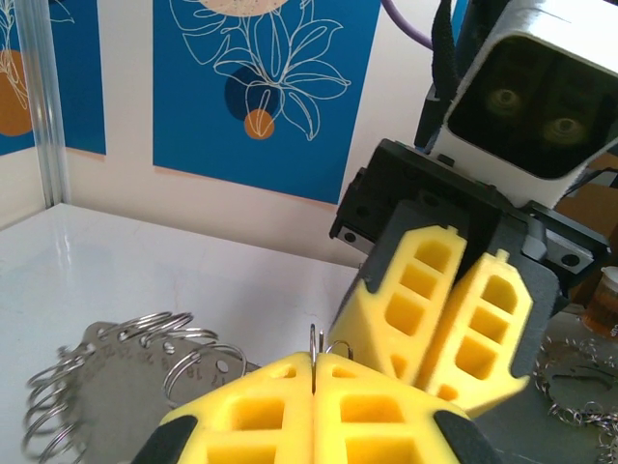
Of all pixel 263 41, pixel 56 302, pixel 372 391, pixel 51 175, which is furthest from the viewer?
pixel 51 175

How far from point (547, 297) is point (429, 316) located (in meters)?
0.04

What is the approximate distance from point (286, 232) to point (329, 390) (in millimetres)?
781

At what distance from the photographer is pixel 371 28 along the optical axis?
66.6 cm

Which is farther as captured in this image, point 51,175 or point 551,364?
point 51,175

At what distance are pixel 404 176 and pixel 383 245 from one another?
36mm

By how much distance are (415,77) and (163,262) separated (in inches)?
23.04

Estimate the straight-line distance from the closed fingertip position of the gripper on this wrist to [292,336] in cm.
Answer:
52.9

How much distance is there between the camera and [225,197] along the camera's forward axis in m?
0.84

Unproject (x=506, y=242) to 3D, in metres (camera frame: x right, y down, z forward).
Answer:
(0.068, 0.004, 0.130)

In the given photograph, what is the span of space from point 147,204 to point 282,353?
0.52 meters

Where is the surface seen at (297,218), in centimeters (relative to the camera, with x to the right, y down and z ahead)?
(-2.6, -2.7, 83.4)

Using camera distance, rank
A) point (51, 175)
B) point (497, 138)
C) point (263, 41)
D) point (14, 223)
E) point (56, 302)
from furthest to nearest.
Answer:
point (51, 175) → point (14, 223) → point (263, 41) → point (56, 302) → point (497, 138)

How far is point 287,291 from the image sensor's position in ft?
2.34

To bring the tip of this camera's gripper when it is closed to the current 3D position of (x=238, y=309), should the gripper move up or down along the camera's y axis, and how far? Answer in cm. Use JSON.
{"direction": "down", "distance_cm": 9.7}

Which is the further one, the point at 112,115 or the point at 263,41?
the point at 112,115

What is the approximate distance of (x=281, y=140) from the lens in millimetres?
771

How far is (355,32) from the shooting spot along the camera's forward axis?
0.67 m

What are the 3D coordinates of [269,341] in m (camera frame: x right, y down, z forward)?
(-0.061, 0.171, 0.588)

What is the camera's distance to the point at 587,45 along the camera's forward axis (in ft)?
0.29

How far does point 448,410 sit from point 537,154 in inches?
3.57

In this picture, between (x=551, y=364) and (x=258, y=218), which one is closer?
(x=551, y=364)

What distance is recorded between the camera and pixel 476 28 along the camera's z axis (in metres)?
0.17

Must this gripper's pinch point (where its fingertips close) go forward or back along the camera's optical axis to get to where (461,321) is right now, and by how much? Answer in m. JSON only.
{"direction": "forward", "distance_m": 0.021}

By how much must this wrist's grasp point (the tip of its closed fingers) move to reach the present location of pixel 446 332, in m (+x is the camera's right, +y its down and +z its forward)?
(0.040, -0.004, 0.021)

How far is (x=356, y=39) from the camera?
676 millimetres

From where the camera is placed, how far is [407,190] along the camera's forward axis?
0.15 meters
